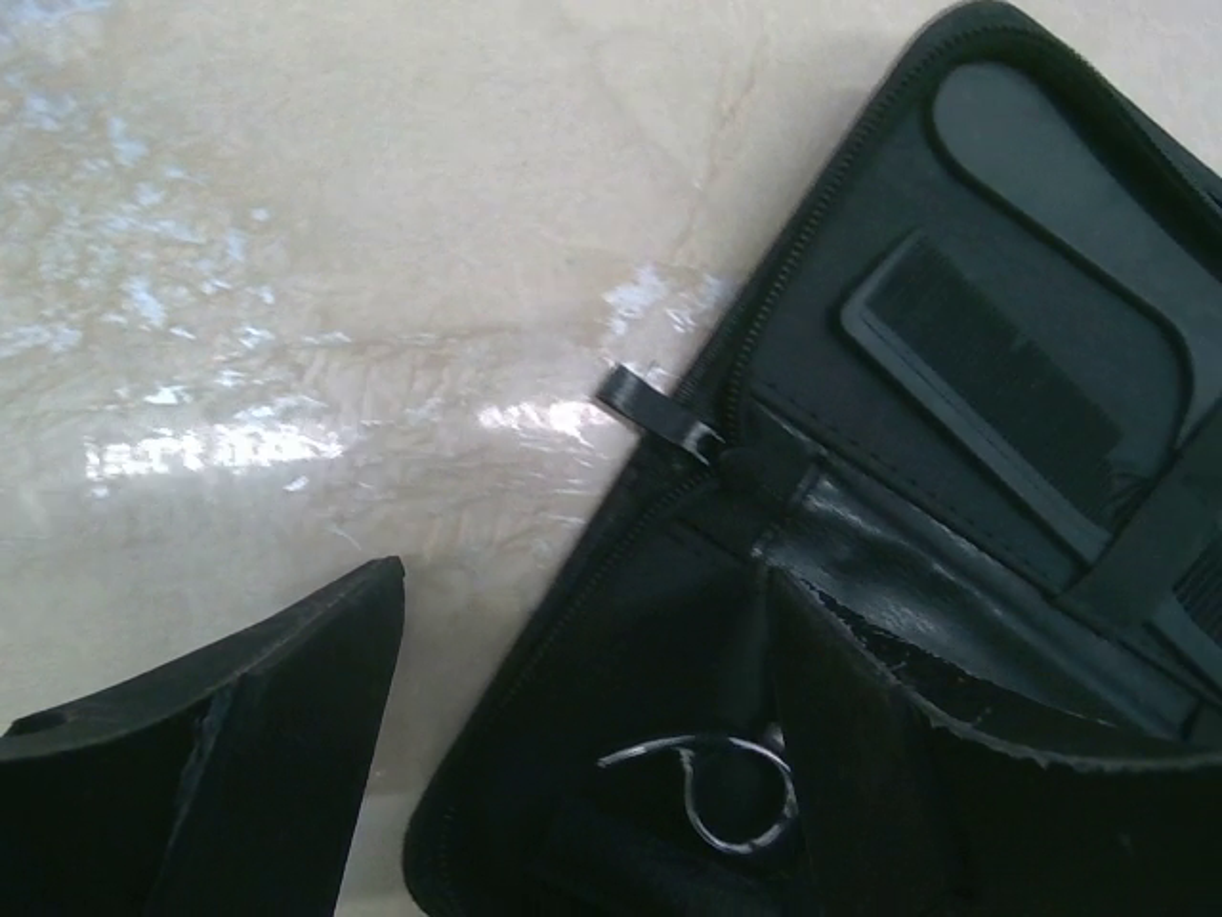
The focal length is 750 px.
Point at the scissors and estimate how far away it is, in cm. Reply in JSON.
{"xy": [701, 744], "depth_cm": 15.2}
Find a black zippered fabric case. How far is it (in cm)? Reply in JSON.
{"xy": [902, 553], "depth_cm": 16.1}
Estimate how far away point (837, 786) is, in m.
0.10
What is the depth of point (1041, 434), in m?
0.17
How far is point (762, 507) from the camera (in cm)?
15.7
